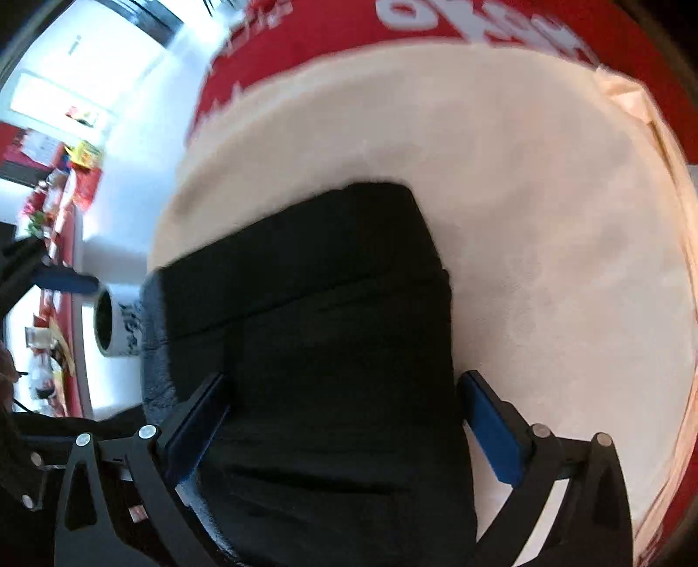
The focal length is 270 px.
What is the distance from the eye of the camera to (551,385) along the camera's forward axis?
90mm

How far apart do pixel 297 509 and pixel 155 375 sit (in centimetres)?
11.4

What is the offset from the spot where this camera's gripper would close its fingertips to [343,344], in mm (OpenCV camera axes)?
(-1, -17, -25)

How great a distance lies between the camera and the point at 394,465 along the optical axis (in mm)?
91

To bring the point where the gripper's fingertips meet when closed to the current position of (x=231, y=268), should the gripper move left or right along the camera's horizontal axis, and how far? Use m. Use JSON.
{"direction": "left", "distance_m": 0.057}

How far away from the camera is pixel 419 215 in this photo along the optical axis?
112 millimetres

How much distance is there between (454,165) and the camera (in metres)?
0.105

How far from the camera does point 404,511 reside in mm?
86

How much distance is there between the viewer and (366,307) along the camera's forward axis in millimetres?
104

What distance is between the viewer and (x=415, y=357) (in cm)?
9.9

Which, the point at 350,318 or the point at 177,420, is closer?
the point at 177,420

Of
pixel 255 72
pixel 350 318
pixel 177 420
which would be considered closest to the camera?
pixel 177 420

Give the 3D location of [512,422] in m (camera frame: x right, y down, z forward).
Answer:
(0.054, 0.041, 0.068)

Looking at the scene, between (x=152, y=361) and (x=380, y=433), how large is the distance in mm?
141

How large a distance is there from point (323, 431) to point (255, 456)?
0.038 m

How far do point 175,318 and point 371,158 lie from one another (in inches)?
5.24

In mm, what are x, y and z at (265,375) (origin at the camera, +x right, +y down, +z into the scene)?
(-35, 35, 111)

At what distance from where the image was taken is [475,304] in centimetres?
10.3

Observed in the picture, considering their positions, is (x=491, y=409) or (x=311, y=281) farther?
(x=311, y=281)

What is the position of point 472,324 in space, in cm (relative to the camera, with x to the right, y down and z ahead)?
(5.3, 1.2, 10.3)

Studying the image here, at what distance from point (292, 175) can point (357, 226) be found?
49 millimetres

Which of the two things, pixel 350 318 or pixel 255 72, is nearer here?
pixel 350 318

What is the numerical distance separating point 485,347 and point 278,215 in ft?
0.364

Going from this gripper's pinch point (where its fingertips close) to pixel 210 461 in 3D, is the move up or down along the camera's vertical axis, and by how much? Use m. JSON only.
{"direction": "down", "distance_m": 0.052}

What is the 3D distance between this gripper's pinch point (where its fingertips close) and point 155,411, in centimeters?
12.9

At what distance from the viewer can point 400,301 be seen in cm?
10.3

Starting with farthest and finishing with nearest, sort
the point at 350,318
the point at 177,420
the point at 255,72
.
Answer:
1. the point at 255,72
2. the point at 350,318
3. the point at 177,420
